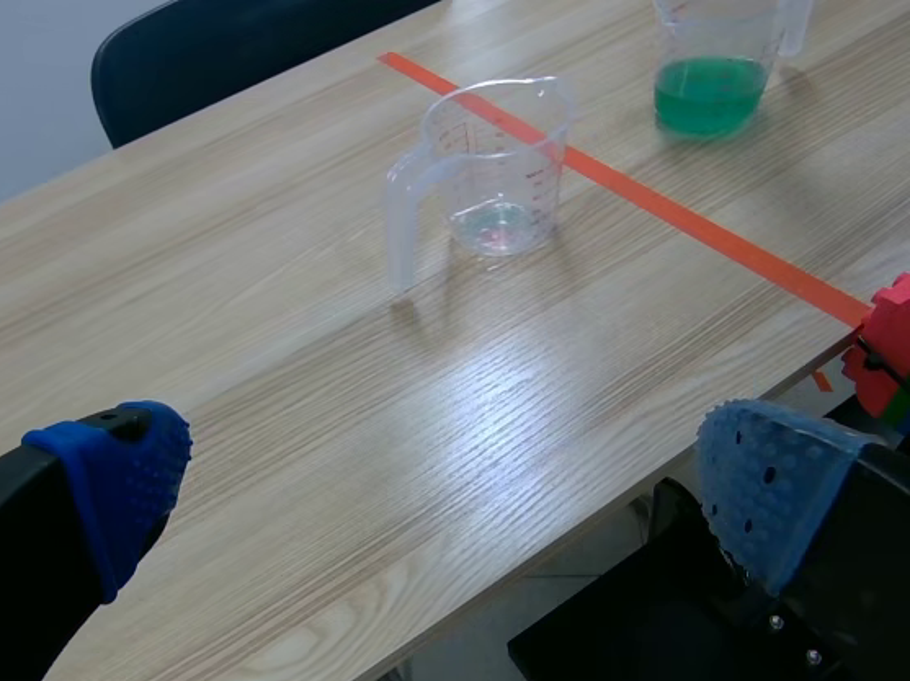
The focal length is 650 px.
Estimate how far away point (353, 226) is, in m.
0.492
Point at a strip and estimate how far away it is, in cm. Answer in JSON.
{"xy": [781, 273], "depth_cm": 38.5}
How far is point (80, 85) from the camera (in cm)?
95.5
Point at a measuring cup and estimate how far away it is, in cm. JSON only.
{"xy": [497, 180], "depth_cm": 38.7}
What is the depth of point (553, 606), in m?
1.004
